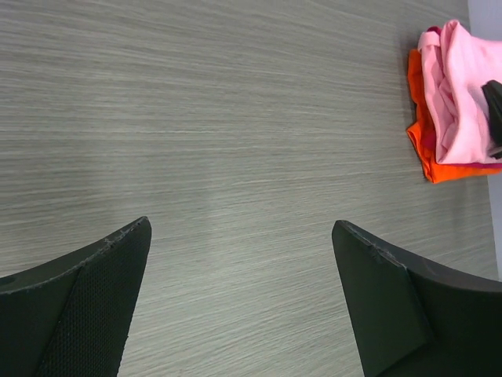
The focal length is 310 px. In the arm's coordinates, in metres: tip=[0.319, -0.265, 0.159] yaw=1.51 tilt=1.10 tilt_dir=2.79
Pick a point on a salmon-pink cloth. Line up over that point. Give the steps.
Salmon-pink cloth: pixel (460, 62)
Going straight down, the gripper lands at: (168, 231)
Offset right in the picture ≈ 0.365 m
Offset up in the picture ≈ 0.226 m
Picture right, in the arm's axes = (cos(yaw), sin(yaw)) = (cos(1.51), sin(1.51)) = (0.061, 0.998)
Picture up, in the arm's axes = (-sin(yaw), cos(yaw)) = (-0.998, 0.061)
Move = offset right * picture right + offset up * picture up = 0.365 * (0.061, 0.998) + 0.226 * (-0.998, 0.061) = (-0.203, 0.378) m
New position = tip + move = (0.319, -0.265) + (-0.203, 0.378) = (0.116, 0.113) m
Length of the move = sqrt((-0.203)^2 + 0.378^2) = 0.429 m
Already lined up (within 0.02 m)? 0.429 >= 0.02, so no
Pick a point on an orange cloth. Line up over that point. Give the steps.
Orange cloth: pixel (438, 173)
Going straight down, the gripper lands at: (168, 231)
Offset right in the picture ≈ 0.390 m
Offset up in the picture ≈ 0.086 m
Picture right, in the arm's axes = (cos(yaw), sin(yaw)) = (cos(1.51), sin(1.51)) = (0.061, 0.998)
Picture up, in the arm's axes = (-sin(yaw), cos(yaw)) = (-0.998, 0.061)
Move = offset right * picture right + offset up * picture up = 0.390 * (0.061, 0.998) + 0.086 * (-0.998, 0.061) = (-0.062, 0.394) m
New position = tip + move = (0.319, -0.265) + (-0.062, 0.394) = (0.257, 0.129) m
Length of the move = sqrt((-0.062)^2 + 0.394^2) = 0.399 m
Already lined up (within 0.02 m)? 0.399 >= 0.02, so no
